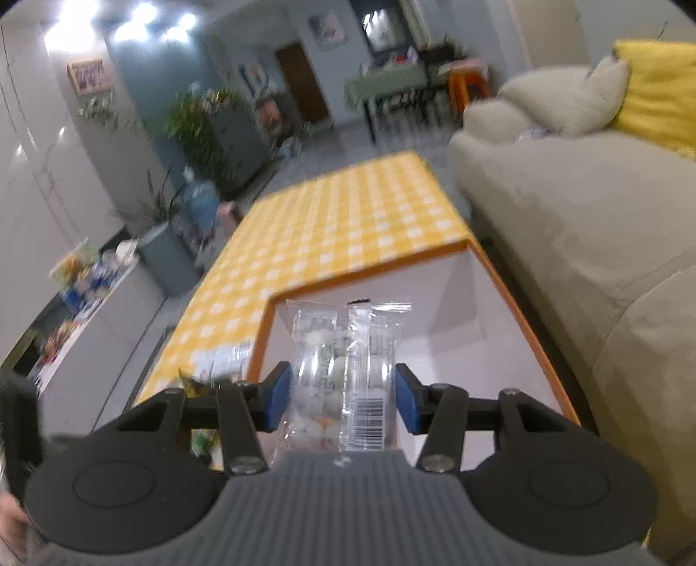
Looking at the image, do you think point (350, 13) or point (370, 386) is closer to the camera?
point (370, 386)

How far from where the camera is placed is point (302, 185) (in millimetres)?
1086

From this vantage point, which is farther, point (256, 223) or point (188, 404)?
point (256, 223)

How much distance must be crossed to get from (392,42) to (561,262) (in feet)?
16.928

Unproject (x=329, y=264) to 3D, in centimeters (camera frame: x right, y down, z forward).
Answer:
(-2.8, -4.9, 58.6)

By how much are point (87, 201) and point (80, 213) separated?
0.116 meters

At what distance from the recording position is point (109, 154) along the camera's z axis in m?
1.744

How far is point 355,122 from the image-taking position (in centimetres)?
453.6

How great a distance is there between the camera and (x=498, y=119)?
90.0 cm

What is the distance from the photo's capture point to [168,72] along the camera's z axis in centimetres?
249.1

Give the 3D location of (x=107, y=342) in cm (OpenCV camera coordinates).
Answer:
(-119.1, 25.6, 130.5)

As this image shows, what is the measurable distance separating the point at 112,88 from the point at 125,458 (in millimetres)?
3020

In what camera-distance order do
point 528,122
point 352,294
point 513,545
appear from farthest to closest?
point 528,122 → point 352,294 → point 513,545

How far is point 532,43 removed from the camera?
1655 millimetres

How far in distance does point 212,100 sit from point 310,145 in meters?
1.604

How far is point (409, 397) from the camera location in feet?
0.322

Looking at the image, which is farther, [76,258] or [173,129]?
[173,129]

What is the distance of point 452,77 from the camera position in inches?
89.02

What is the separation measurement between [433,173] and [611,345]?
188.6 centimetres

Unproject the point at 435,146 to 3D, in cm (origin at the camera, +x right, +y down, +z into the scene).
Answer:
(77.9, -124.5, 251.7)

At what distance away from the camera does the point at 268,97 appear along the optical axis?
489.7 cm

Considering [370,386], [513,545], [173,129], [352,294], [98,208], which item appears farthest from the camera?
[173,129]

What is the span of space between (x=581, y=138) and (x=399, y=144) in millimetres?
2418
